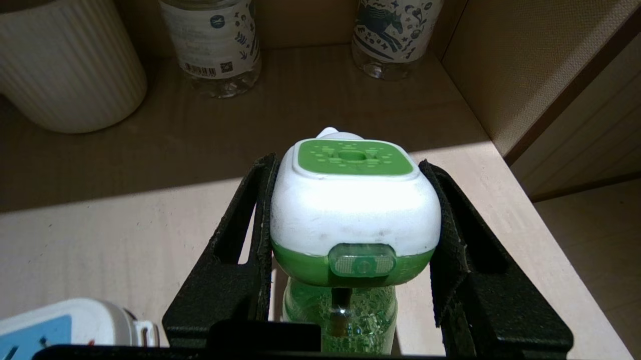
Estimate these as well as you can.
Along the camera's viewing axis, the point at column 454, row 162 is 263 mm out.
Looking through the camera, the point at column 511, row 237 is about 226 mm away.
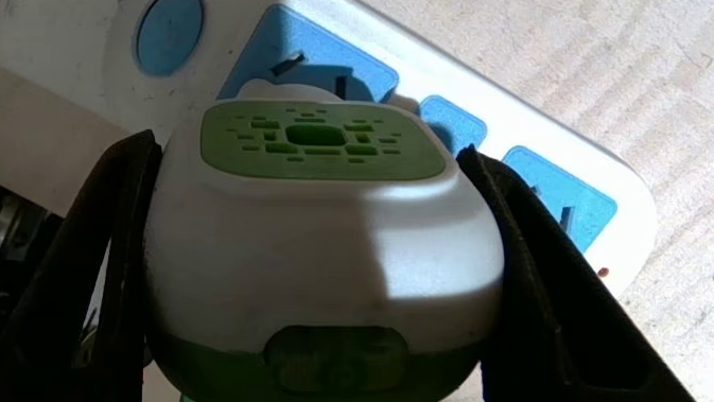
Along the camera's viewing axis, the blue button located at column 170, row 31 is 157 mm out.
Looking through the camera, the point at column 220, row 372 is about 85 mm away.
